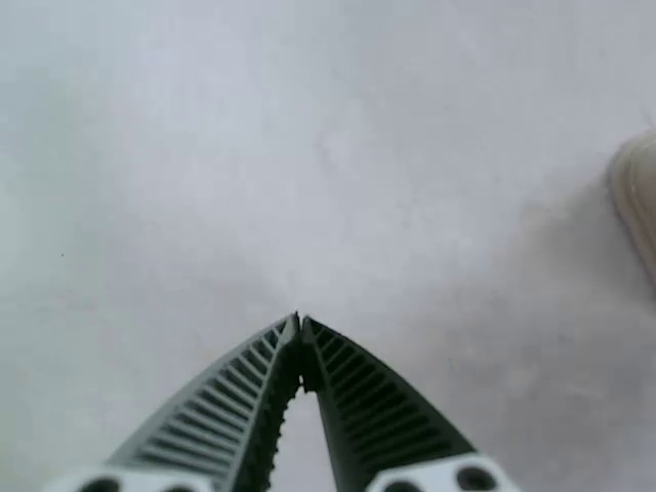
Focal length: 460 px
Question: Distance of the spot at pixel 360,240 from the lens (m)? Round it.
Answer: 0.15

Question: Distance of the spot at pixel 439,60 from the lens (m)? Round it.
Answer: 0.15

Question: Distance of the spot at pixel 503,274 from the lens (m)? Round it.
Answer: 0.15

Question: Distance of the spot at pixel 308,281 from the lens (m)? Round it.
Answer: 0.15

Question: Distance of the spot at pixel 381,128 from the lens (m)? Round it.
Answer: 0.15

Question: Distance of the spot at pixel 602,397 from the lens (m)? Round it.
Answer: 0.15

